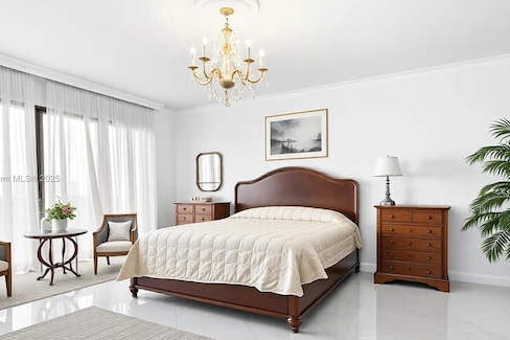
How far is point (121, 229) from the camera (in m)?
4.94
